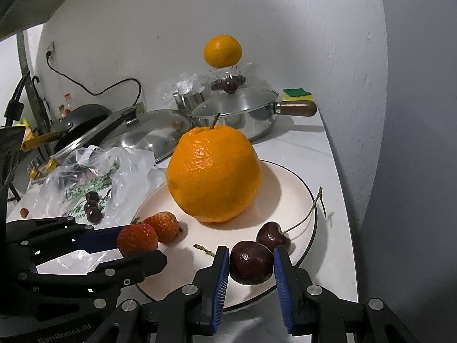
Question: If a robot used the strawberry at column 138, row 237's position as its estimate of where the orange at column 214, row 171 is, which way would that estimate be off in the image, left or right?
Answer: Left.

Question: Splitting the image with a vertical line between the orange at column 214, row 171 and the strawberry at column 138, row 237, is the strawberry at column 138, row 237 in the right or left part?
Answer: Left.

